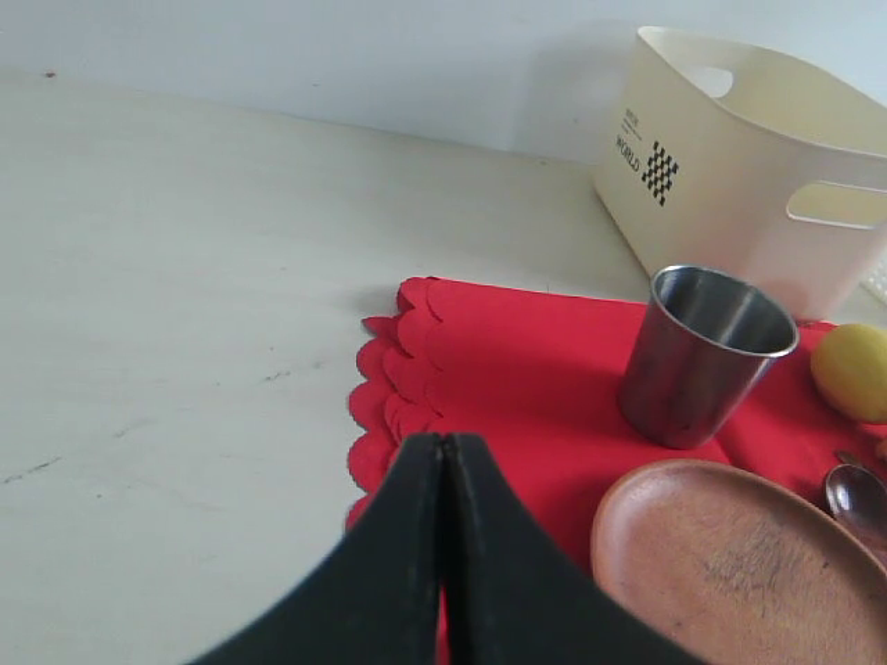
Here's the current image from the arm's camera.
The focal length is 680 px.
Prompt: What about the cup seen at (700, 355), within 0.4 m of the jaw tips? Format: JSON
Response: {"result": true}

